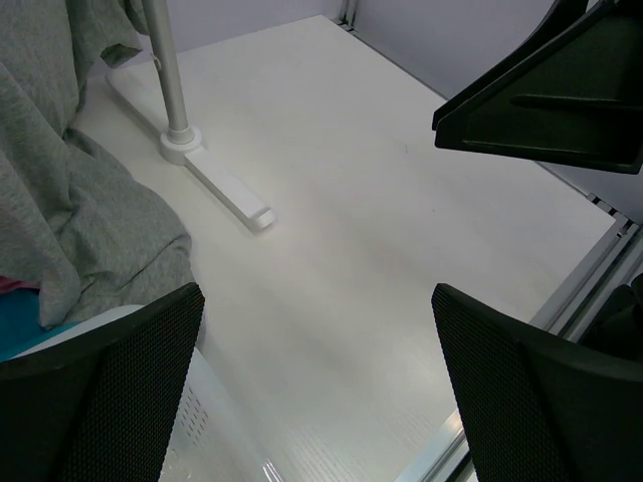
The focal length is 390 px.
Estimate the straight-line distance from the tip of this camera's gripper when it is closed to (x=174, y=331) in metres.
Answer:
0.053

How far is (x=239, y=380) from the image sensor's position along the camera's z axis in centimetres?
38.1

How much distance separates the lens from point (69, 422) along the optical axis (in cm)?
7.3

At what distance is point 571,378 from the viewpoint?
0.069m

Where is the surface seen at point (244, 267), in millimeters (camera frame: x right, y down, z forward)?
(-91, 27, 455)

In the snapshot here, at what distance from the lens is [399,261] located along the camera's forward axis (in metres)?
0.494

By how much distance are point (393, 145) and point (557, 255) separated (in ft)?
0.947

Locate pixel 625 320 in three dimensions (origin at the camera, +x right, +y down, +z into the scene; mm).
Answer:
(336, 85, 430)

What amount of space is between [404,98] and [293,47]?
0.785 feet

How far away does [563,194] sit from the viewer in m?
0.620

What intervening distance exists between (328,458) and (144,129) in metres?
0.492

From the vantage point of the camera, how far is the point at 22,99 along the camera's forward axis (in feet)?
0.911

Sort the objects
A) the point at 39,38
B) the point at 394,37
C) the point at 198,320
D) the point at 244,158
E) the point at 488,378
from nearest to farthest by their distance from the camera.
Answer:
the point at 488,378 → the point at 198,320 → the point at 39,38 → the point at 244,158 → the point at 394,37

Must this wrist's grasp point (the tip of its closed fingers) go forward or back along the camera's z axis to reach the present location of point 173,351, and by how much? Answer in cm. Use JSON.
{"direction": "back", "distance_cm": 2.7}

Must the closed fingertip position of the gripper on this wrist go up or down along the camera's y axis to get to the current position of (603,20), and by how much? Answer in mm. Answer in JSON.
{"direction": "up", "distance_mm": 103}

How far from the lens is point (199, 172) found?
0.509 meters

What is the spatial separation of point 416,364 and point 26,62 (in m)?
0.462

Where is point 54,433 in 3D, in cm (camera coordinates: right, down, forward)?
(-4.8, 3.3, 6.9)

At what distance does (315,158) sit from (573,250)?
391 millimetres

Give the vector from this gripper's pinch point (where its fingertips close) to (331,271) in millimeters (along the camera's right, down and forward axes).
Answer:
(11, 13, 320)

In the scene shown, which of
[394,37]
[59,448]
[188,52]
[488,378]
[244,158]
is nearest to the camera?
[59,448]

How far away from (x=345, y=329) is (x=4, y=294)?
33.4 cm

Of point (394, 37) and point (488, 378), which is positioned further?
point (394, 37)

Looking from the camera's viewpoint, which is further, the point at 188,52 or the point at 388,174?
the point at 188,52

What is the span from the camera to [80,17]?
42.5 cm

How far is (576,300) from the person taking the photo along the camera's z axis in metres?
0.504

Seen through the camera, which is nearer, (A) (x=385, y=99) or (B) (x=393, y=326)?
(B) (x=393, y=326)
